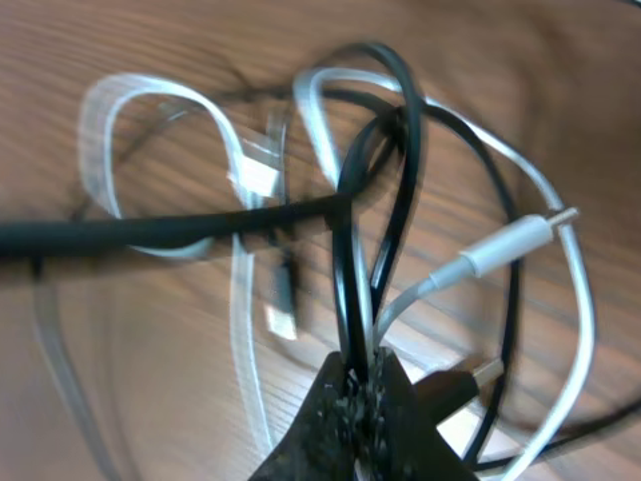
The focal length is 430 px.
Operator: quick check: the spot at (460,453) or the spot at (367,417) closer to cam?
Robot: the spot at (367,417)
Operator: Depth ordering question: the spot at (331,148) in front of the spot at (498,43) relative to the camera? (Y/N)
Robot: N
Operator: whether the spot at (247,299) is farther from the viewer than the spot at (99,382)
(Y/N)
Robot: N
